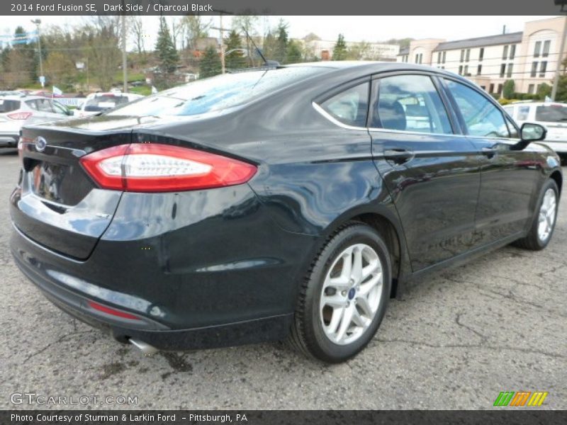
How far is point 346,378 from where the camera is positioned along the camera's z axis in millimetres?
2314

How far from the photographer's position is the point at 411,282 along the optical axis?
284cm

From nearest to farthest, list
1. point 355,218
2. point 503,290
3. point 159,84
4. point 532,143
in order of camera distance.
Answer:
point 355,218, point 503,290, point 532,143, point 159,84

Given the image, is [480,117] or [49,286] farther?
[480,117]

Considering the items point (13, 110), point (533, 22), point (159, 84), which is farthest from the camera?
point (533, 22)

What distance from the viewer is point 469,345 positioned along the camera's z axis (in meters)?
2.64

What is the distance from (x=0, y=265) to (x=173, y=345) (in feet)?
8.61

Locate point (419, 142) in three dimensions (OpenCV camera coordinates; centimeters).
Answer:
(81, -41, 275)

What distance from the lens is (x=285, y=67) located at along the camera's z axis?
2924 mm

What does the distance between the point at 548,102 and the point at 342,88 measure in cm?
1155

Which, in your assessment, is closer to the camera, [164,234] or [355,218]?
[164,234]

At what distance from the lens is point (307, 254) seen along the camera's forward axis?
209cm

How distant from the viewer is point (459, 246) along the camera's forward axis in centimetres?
322

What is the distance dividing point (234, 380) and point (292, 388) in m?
0.29

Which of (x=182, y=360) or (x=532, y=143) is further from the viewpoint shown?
(x=532, y=143)

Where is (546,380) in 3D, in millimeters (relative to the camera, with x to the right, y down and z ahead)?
(1330, 850, 2334)

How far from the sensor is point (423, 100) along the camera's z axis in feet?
9.90

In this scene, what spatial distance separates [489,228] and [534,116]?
382 inches

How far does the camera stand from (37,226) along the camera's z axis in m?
2.16

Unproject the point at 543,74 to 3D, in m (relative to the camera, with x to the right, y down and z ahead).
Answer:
(36.01, -19.11, 64.06)

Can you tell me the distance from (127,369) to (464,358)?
5.86 feet

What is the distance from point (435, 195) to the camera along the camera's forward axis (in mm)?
2846

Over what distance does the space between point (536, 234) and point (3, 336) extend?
14.1ft
